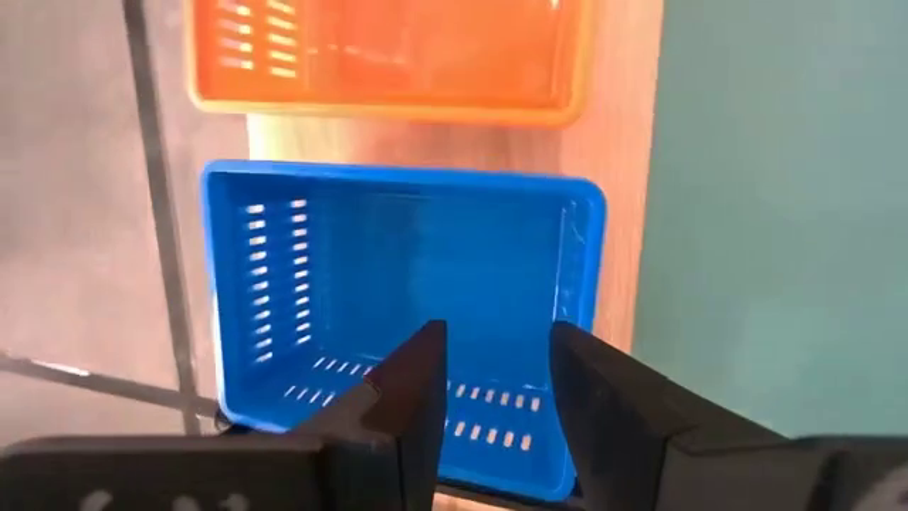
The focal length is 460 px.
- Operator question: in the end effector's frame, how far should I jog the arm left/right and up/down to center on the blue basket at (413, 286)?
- left 3.5 cm, down 4.3 cm
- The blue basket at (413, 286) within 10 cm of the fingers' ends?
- no
